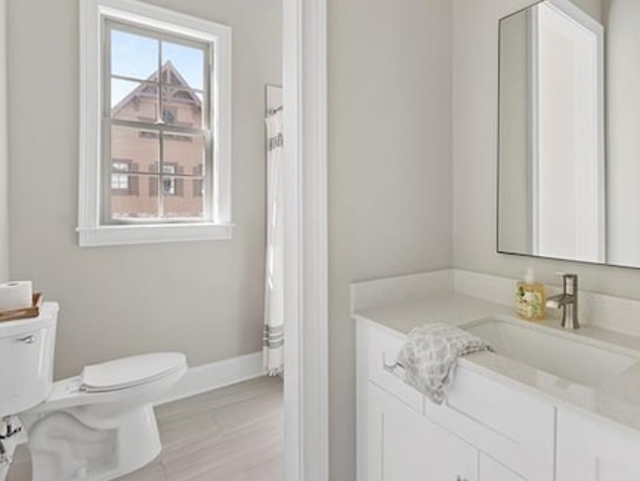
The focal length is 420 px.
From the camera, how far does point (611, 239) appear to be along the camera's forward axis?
125cm

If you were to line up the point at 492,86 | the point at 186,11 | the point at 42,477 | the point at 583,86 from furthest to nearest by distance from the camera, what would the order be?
the point at 186,11 > the point at 42,477 > the point at 492,86 > the point at 583,86

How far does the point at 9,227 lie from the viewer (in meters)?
2.34

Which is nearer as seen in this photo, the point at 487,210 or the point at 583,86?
the point at 583,86

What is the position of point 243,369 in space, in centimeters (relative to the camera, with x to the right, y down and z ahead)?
(-51, 88, 303)

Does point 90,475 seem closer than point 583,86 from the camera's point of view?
No

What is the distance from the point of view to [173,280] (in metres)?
2.79

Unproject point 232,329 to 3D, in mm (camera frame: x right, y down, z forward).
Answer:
(-578, 600, 2996)

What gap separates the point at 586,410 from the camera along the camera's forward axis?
80 cm

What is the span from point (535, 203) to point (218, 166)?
204cm

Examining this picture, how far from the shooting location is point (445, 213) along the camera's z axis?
1782mm

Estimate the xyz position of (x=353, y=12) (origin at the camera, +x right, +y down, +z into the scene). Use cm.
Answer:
(13, -83, 147)

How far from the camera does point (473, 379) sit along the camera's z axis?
43.1 inches

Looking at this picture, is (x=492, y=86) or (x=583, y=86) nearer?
(x=583, y=86)

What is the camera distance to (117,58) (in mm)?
2642

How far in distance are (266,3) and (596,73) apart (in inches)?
94.7

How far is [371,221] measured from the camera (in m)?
1.57

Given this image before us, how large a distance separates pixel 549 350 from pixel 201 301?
7.15 ft

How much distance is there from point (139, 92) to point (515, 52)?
225 cm

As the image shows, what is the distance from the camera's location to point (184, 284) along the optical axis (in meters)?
2.82

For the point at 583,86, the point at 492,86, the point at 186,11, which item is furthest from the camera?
the point at 186,11

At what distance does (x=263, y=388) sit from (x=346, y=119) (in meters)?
2.06

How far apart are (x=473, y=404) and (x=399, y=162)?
92 cm
